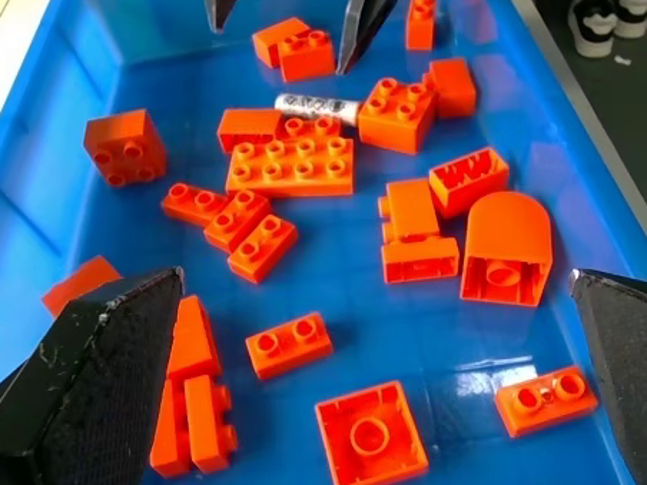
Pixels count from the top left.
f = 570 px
**Question:** Which is more close to camera, pixel 467,334 or pixel 341,192? Tell me briefly.
**Answer:** The nearer one is pixel 467,334.

**Question:** Which is more close to camera, pixel 453,364 or pixel 517,180? Tell me briefly.
**Answer:** The nearer one is pixel 453,364.

**Question:** Which is more close to camera, pixel 254,354 or pixel 105,219? Tell me briefly.
**Answer:** The nearer one is pixel 254,354.

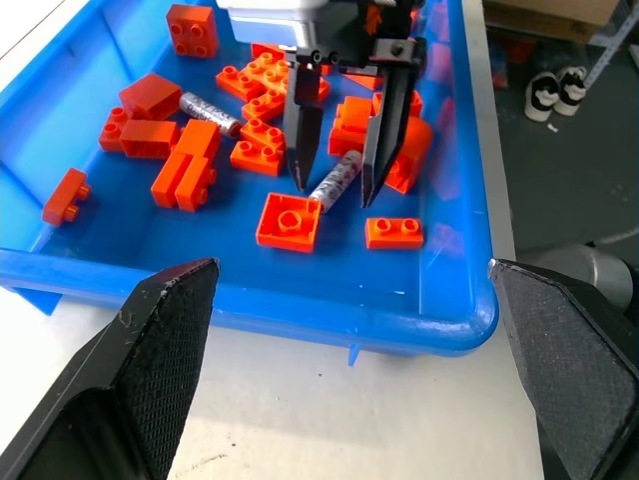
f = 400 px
**Question:** Which is more close to camera, pixel 556,371 or pixel 505,432? Tell me briefly.
**Answer:** The nearer one is pixel 556,371.

**Question:** Which is more close to camera, pixel 500,213 or pixel 233,377? Tell me briefly.
**Answer:** The nearer one is pixel 233,377.

**Question:** Which is more close to camera, pixel 374,213 or pixel 441,447? Tell me briefly.
**Answer:** The nearer one is pixel 441,447.

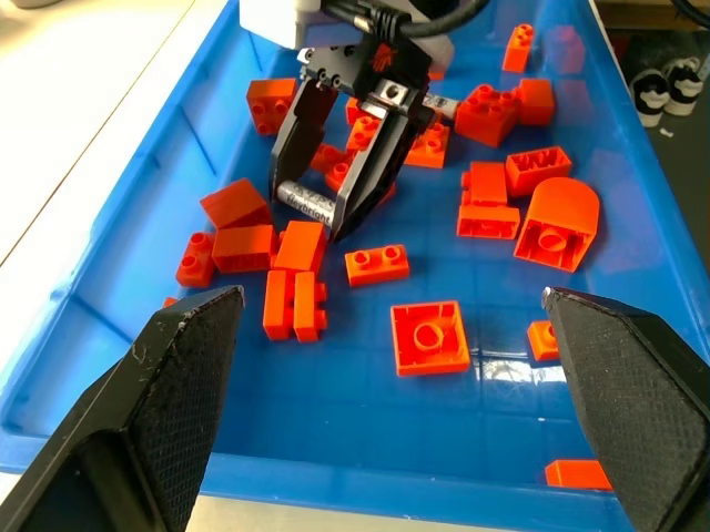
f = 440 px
**Question:** Which is more close to camera, pixel 26,195 or pixel 331,272? Tell me briefly.
**Answer:** The nearer one is pixel 331,272.

**Question:** Which is more close to camera, pixel 445,144 or pixel 50,92? Tell me briefly.
**Answer:** The nearer one is pixel 445,144.

**Question:** Which is more close to camera, pixel 447,90 or pixel 231,299? Tell me briefly.
**Answer:** The nearer one is pixel 231,299.

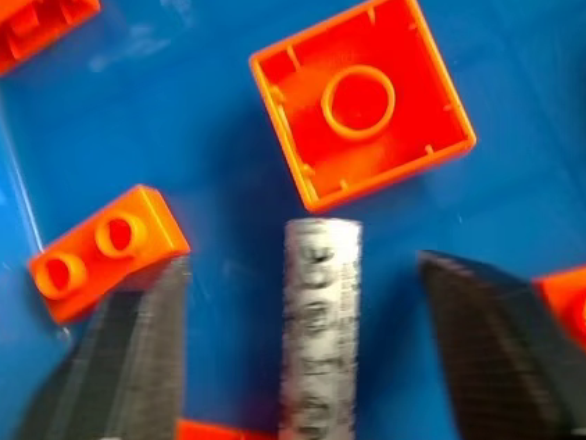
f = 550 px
**Question:** Which is more close to camera, pixel 325,156 or pixel 111,22? Tell me briefly.
**Answer:** The nearer one is pixel 325,156.

